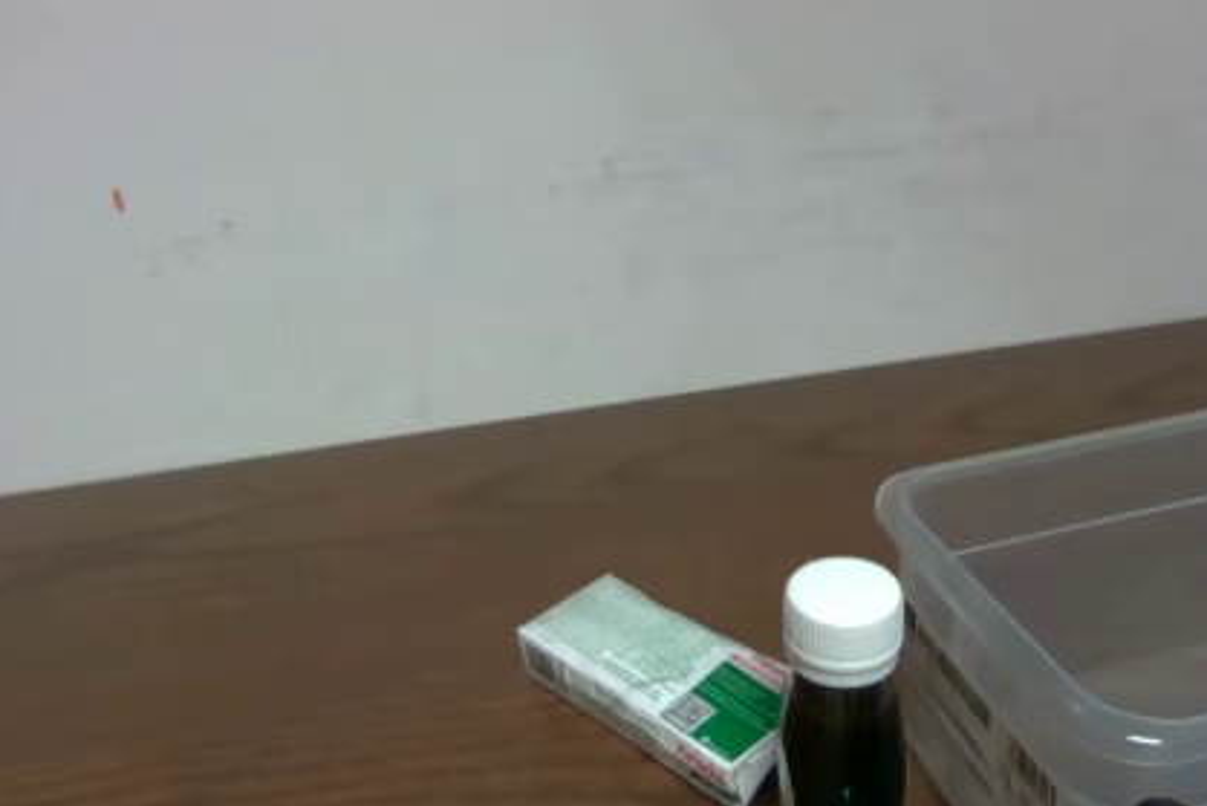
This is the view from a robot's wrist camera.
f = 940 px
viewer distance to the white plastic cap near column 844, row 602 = 228 millimeters
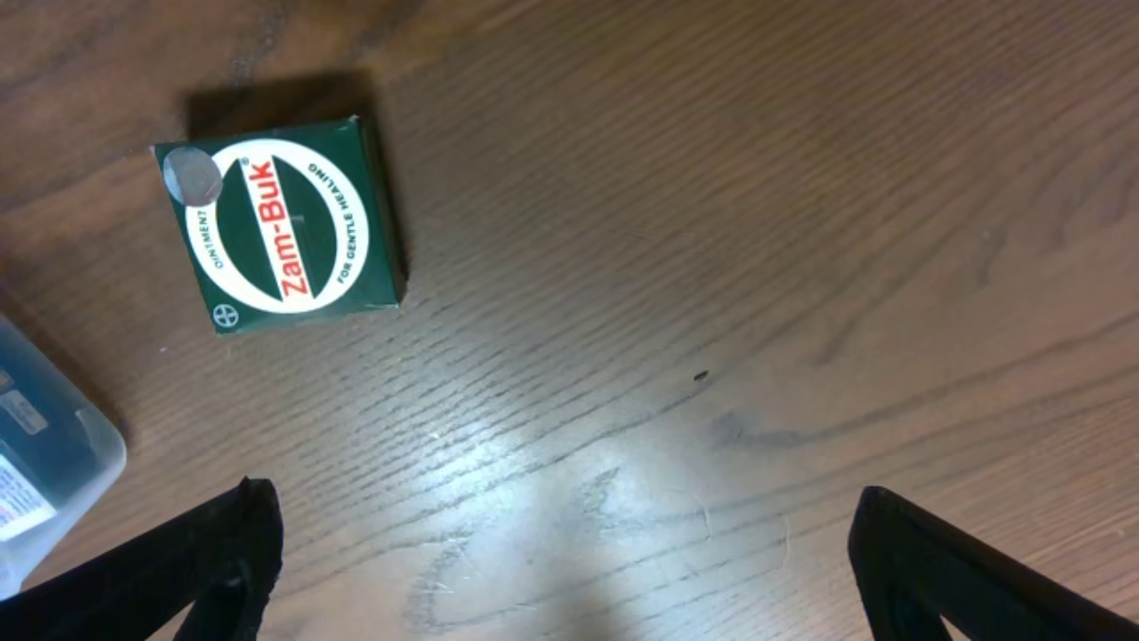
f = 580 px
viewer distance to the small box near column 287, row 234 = 182 millimeters
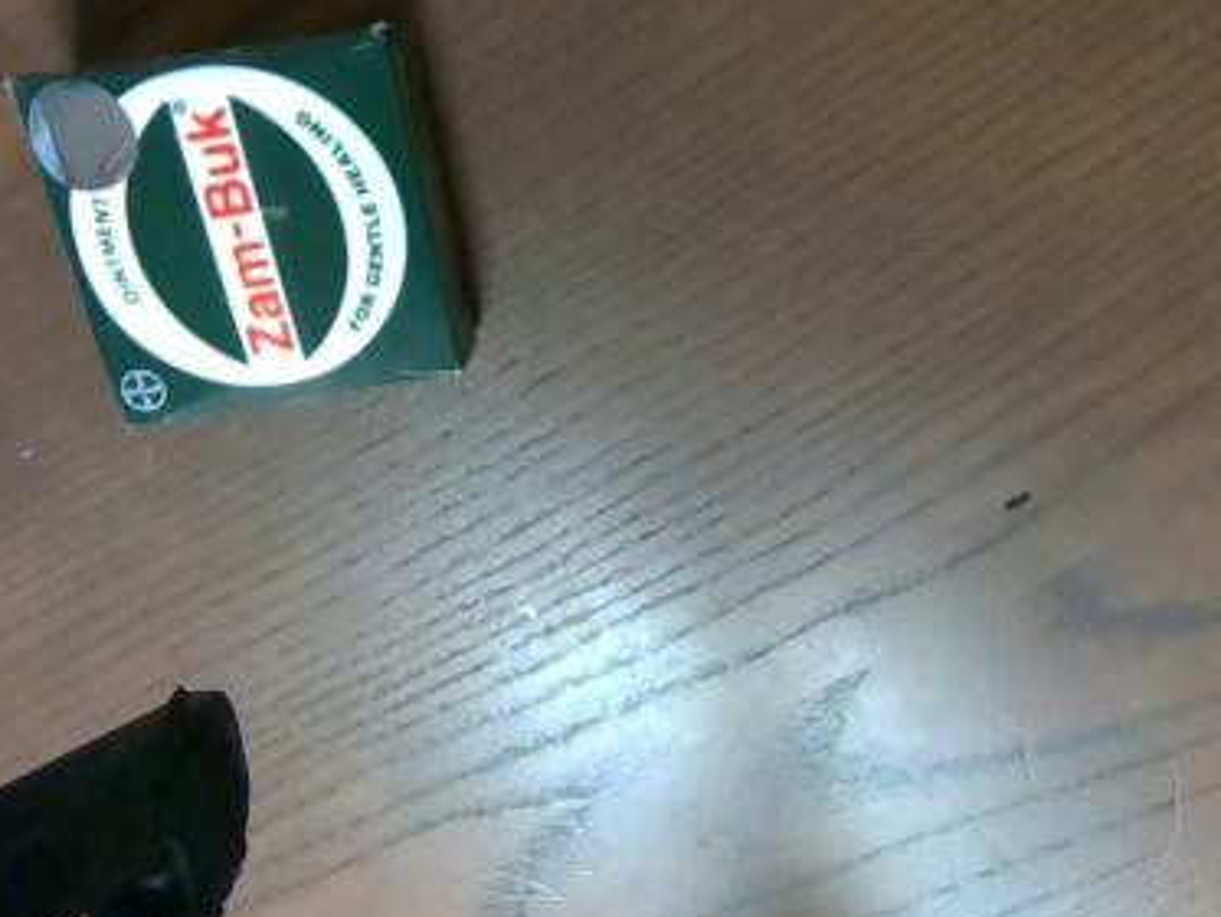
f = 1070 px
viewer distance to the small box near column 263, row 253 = 183 millimeters
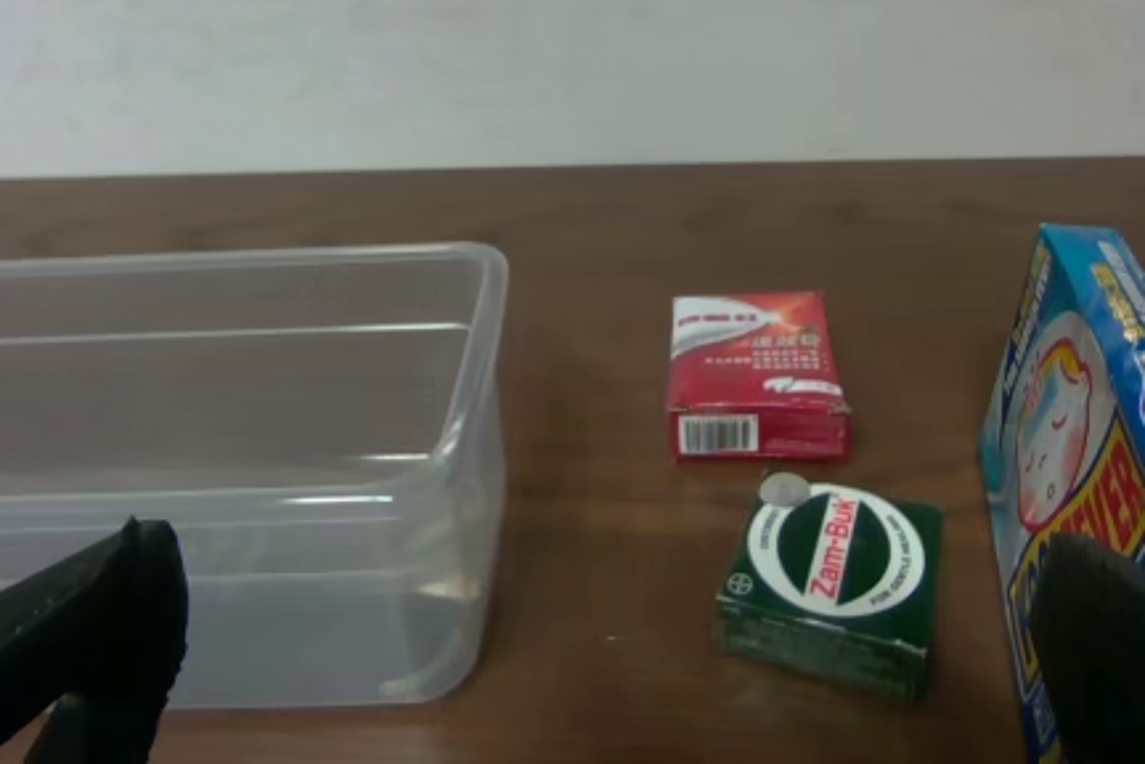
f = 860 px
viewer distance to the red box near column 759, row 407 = 330 millimeters
